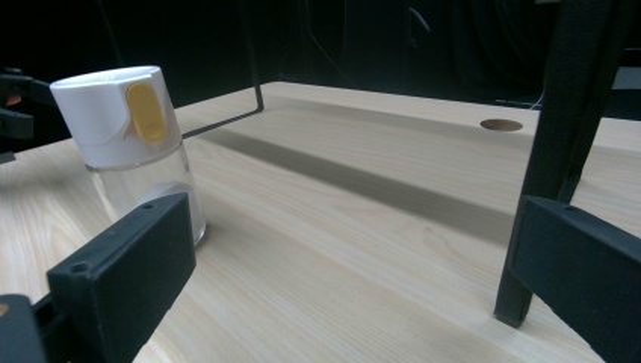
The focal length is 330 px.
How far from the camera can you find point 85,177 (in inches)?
17.85

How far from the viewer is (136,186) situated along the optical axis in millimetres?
269

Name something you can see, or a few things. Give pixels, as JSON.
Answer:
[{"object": "jar", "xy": [135, 142]}]

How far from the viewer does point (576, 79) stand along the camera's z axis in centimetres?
13.8
